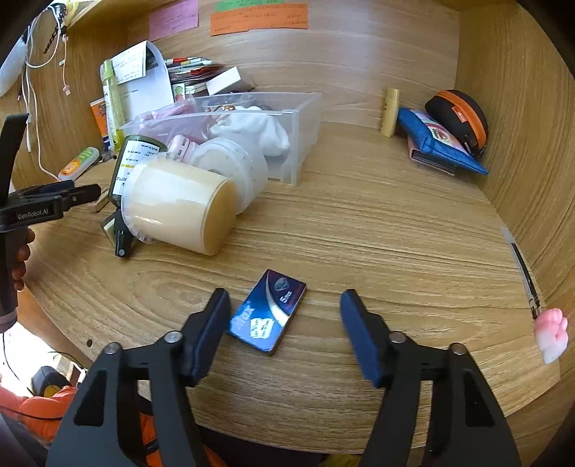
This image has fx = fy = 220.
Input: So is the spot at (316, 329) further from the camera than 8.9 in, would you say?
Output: Nope.
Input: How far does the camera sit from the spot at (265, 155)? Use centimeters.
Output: 20.3 cm.
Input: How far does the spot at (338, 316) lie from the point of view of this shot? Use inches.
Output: 4.6 in.
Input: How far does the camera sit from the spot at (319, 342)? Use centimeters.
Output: 10.6 cm.
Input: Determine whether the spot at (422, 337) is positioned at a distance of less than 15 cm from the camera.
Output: Yep.
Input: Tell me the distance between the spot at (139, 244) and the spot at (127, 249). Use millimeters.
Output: 15 mm.
